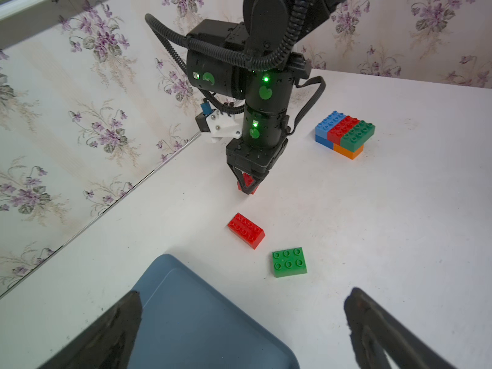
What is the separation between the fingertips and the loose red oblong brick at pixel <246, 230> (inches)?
11 in

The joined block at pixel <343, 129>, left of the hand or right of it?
right

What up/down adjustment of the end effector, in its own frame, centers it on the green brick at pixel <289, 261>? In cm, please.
15 cm down

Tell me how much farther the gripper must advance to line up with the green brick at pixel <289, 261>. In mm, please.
165 mm

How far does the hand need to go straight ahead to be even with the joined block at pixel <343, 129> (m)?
0.36 m

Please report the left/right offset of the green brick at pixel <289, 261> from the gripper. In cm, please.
7 cm to the right

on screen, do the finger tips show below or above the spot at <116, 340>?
above

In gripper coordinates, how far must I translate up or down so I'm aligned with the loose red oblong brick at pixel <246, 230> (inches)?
6 in down

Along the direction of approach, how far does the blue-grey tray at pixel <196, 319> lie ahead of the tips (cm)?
13 cm

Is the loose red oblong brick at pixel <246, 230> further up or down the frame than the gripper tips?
up

